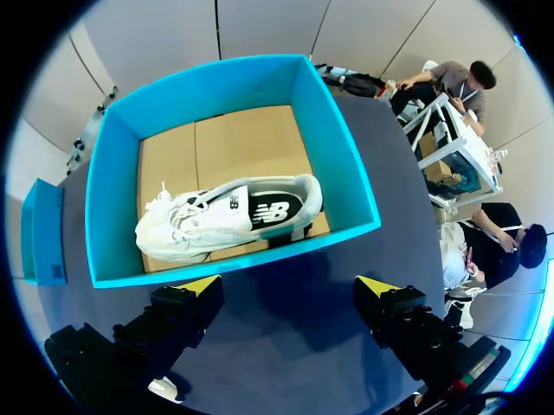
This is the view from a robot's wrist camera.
sensor-to-surface at (x=175, y=130) distance: 11.9 inches.
sensor-to-surface at (x=207, y=73) distance: 8.2 inches.
sensor-to-surface at (x=280, y=124) distance: 13.4 inches.
sensor-to-surface at (x=374, y=341) distance: 11.5 inches.
sensor-to-surface at (x=176, y=122) distance: 11.4 inches.
sensor-to-surface at (x=388, y=249) distance: 13.1 inches.
measured distance the surface at (x=280, y=124) to the surface at (x=175, y=130): 8.9 inches.
the surface at (x=335, y=139) camera distance: 8.9 inches.
